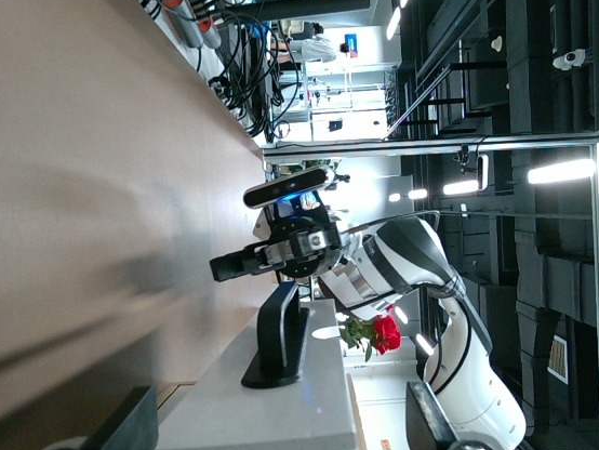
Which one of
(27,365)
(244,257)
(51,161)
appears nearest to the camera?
(27,365)

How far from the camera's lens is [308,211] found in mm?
483

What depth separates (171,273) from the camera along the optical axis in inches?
20.30

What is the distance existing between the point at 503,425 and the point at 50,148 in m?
0.662

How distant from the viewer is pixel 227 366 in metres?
0.285

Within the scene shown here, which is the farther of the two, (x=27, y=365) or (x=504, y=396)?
(x=504, y=396)

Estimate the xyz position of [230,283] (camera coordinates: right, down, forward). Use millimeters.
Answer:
(-136, 117, 833)

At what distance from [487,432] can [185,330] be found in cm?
45.5

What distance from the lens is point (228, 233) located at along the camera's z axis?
0.851 m

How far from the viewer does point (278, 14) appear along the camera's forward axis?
3.249 ft

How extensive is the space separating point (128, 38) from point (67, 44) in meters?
0.120

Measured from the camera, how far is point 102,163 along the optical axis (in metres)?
0.367

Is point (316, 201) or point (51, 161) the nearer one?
point (51, 161)

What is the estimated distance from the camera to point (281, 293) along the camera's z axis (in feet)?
1.062

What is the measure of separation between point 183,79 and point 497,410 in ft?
2.194

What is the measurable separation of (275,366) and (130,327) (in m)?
0.196

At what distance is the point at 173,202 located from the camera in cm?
53.6

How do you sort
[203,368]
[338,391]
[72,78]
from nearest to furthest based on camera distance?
[338,391]
[72,78]
[203,368]

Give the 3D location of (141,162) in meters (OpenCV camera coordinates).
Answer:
(-0.167, -0.065, 0.446)

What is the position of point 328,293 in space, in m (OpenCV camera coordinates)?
(0.042, 0.100, 0.606)

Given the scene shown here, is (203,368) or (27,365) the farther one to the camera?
(203,368)

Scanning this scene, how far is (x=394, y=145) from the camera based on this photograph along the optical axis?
1.422 meters

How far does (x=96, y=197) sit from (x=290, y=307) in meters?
0.188
